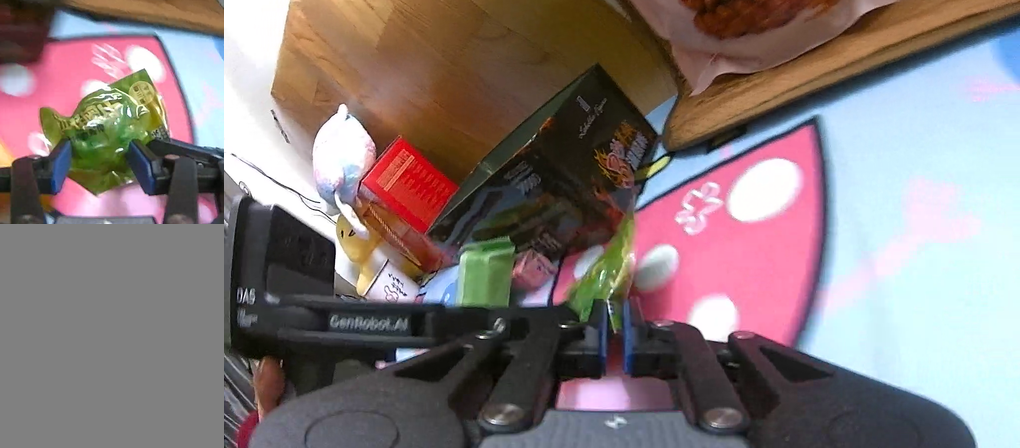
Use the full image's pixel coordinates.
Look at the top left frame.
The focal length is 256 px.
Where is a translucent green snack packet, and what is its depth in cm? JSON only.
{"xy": [105, 118], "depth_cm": 15.3}
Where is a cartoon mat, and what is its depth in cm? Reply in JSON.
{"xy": [81, 70], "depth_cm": 20.8}
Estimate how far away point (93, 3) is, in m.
0.25
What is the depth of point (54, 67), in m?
0.20
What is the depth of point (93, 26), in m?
0.24
